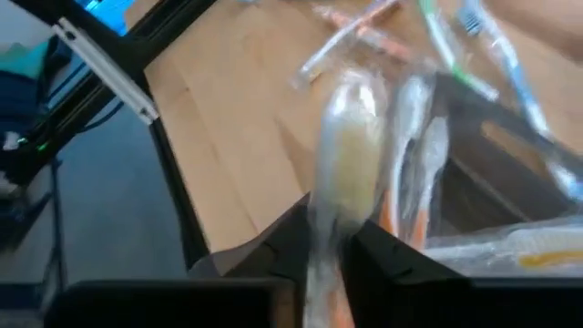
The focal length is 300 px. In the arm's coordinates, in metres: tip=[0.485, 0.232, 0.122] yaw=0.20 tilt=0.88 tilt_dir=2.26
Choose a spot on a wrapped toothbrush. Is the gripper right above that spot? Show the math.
Wrapped toothbrush: at (346, 173)
Spot straight below the gripper: (397, 247)
Offset right in the image ≈ 0.016 m, ignoring height (the point only appears left of the landing spot because of the viewpoint)
Offset up in the image ≈ 0.006 m
Image right, in the arm's axes = (cos(yaw), sin(yaw)) = (cos(0.20), sin(0.20)) = (0.980, 0.199)
Image up, in the arm's axes = (-sin(yaw), cos(yaw)) = (-0.199, 0.980)
Move = offset right × image right + offset up × image up = 0.016 × (0.980, 0.199) + 0.006 × (-0.199, 0.980) = (0.014, 0.009) m
New position = tip + move = (0.485, 0.232) + (0.014, 0.009) = (0.499, 0.241) m
Length of the move = √(0.014² + 0.009²) = 0.017 m
Lined up (within 0.02 m)? 0.017 < 0.02, so yes
